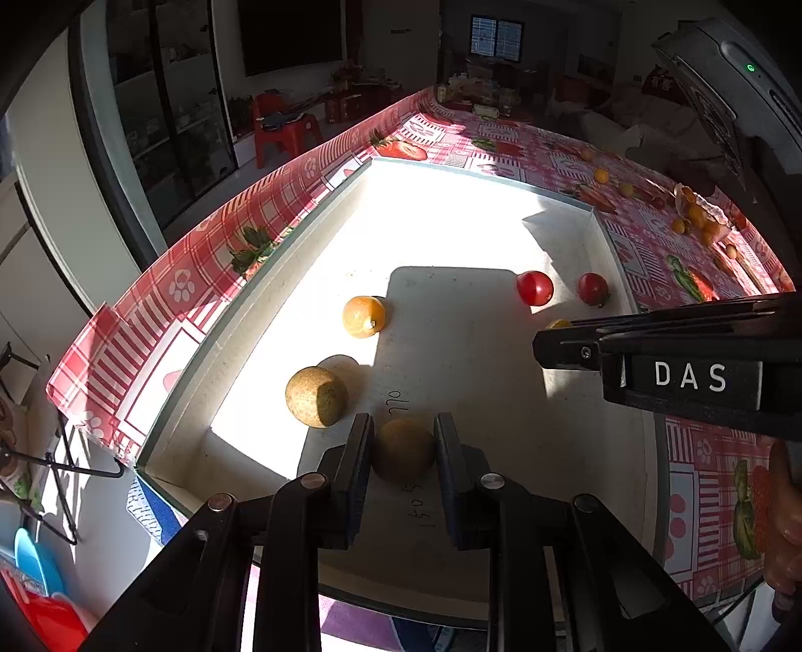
Imagine sliding the smooth orange fruit at x=365, y=316 to where the speckled brown fruit at x=316, y=396 is: how far left/right, up/down and forward/back does it go, by the camera's axes?
0.015 m to the left, then 0.034 m down, then 0.035 m back

Would you say the smooth orange fruit at x=365, y=316 is narrower than 0.05 m? Answer yes or no.
Yes

